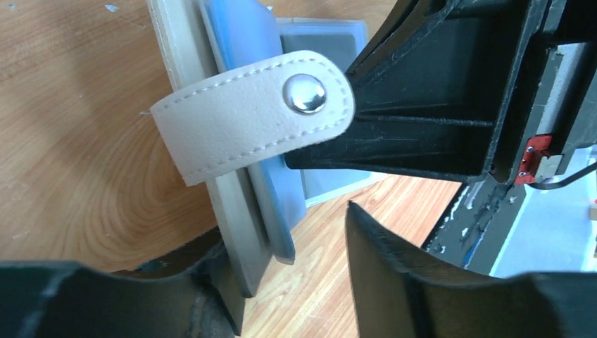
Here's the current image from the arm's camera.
* **the upright cover @ 236,232 camera distance:** 9.0 cm
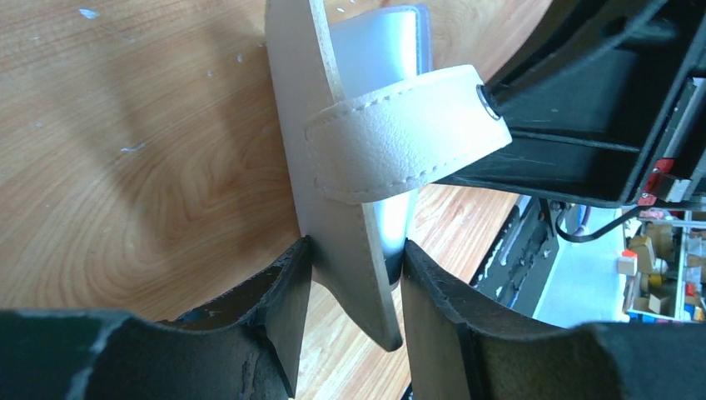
* **the raised cover @ 333,208 camera distance:** 11.7 cm
